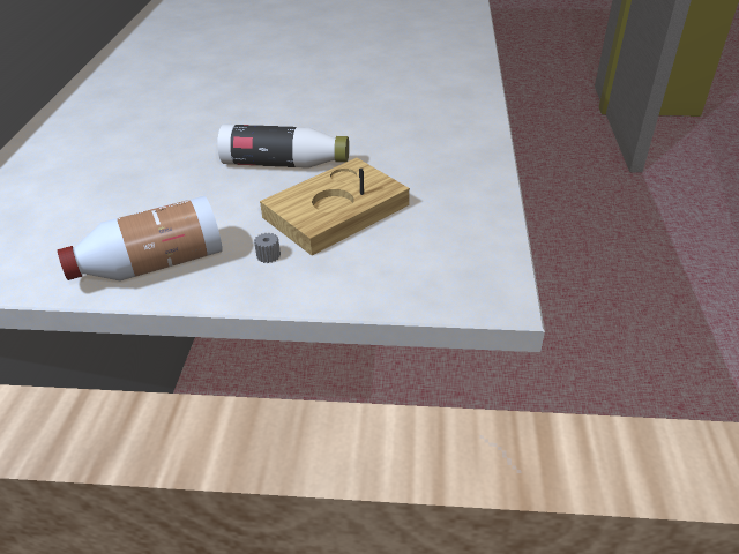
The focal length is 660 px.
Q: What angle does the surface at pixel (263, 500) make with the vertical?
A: 1°
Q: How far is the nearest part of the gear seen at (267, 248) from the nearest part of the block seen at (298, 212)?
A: 2.0 cm
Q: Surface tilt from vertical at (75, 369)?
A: 0°
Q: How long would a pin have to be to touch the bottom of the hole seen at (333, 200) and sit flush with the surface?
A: 0.9 cm
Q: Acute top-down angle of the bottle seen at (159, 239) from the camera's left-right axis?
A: 25°
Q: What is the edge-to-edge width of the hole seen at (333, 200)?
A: 4.4 cm
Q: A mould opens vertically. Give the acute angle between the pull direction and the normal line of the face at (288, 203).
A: 0°
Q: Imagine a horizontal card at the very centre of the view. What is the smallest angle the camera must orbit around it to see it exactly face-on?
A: 50°
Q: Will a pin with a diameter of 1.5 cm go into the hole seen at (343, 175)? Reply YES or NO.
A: YES
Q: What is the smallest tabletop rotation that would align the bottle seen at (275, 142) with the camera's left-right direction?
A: 7°
